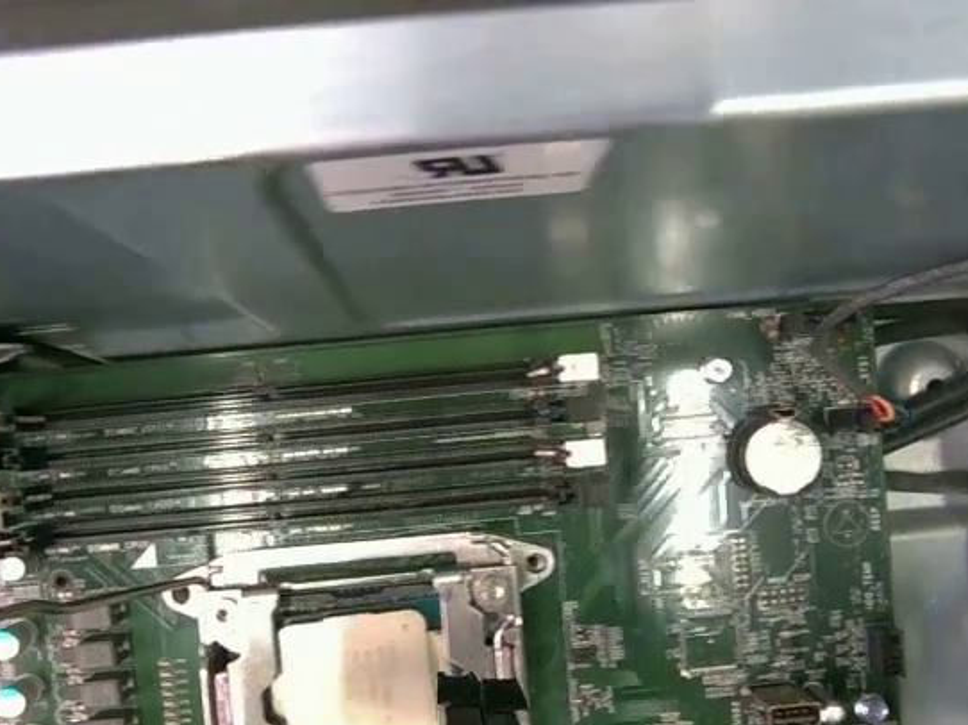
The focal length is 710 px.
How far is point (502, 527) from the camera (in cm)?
19.0
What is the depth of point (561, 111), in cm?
6.6
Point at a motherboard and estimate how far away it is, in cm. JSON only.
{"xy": [622, 516], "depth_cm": 19.1}
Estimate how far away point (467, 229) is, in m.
0.100
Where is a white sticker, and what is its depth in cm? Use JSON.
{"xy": [467, 174], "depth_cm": 7.8}
